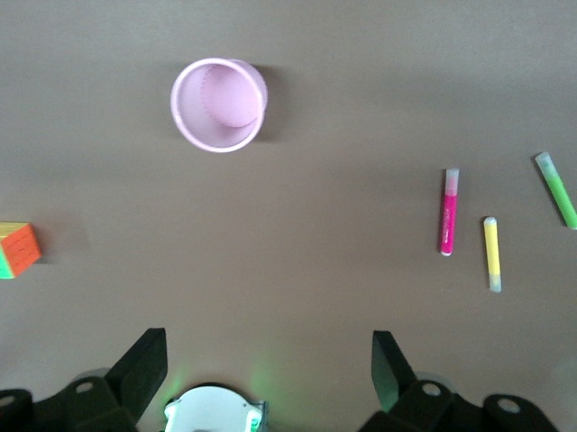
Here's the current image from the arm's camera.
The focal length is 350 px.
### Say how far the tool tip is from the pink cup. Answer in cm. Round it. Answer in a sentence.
Right now, the pink cup is 34 cm from the gripper tips.

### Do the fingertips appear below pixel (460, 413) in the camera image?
No.

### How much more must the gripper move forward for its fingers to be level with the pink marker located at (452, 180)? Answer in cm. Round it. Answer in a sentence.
Measured along the approach axis, the fingertips are short of the pink marker by 31 cm.

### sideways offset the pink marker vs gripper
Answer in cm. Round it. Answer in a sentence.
Measured sideways from the fingers, the position of the pink marker is 22 cm to the right.

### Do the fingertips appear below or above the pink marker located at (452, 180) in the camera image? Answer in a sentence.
In the camera image, the fingertips are below the pink marker located at (452, 180).

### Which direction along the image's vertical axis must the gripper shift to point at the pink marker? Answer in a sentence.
As shown by the wrist cam, the gripper reaches the pink marker in aim by moving up.

